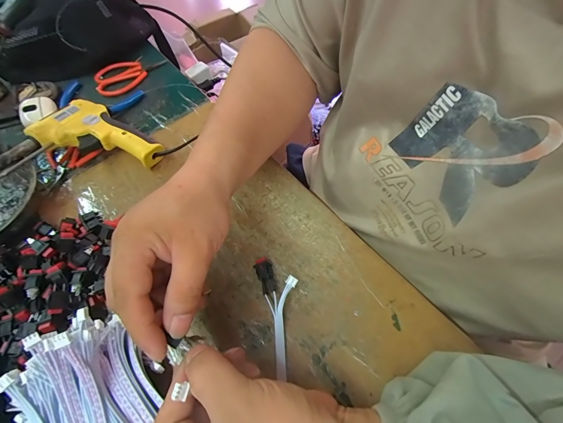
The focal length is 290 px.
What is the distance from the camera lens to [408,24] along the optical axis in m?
0.199

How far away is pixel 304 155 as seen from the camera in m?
0.503

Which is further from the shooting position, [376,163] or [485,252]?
[376,163]

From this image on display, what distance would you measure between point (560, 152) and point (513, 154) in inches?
1.14

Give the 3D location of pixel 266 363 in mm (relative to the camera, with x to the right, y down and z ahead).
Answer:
(-12, 125, 243)

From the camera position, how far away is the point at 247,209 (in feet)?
1.067

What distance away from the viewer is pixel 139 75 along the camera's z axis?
1.552 ft

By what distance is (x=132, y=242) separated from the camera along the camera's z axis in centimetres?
19.0

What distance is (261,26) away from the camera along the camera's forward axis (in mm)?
315

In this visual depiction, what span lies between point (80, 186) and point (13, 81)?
0.278 m

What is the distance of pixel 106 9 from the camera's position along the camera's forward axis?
48.3cm

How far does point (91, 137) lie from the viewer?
0.363 m

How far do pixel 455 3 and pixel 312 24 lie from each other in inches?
5.56

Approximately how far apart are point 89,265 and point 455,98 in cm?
33.6

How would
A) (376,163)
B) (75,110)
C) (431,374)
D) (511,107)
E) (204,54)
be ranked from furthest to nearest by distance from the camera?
(204,54), (75,110), (376,163), (431,374), (511,107)

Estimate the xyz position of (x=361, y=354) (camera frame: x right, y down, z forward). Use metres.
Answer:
(0.066, 0.117, 0.241)

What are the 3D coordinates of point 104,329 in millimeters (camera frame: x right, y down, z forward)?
(-145, 97, 241)

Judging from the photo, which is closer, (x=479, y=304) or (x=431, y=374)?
(x=431, y=374)

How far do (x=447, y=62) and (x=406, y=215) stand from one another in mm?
125

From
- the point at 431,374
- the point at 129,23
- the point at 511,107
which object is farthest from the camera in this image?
the point at 129,23

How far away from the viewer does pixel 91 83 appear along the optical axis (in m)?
0.478

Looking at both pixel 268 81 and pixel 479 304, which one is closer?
pixel 479 304

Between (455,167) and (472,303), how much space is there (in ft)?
0.394
